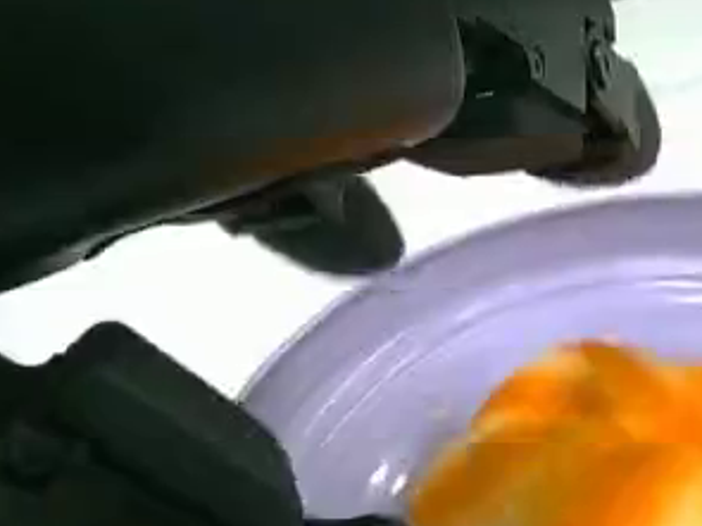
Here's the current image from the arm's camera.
[request] Say the depth of point [232, 481]. Roughly is fine.
[reply] 90 mm
[request] Is point [232, 351] more than 500 mm from where the picture was taken?
[reply] nope
[request] I'd like the distance from the camera to point [355, 477]. Roughly is fine.
[reply] 227 mm
[request] Please report the distance between the lens and point [217, 501]. Roughly is fine.
[reply] 89 mm
[request] does the camera sit more than 38 mm from point [217, 508]
[reply] yep
[request] I want to know how far point [232, 481] is from point [355, 477]. Roughly is fine.
[reply] 141 mm
[request] What's the camera depth reading for point [329, 496]? Roughly is fine.
[reply] 223 mm
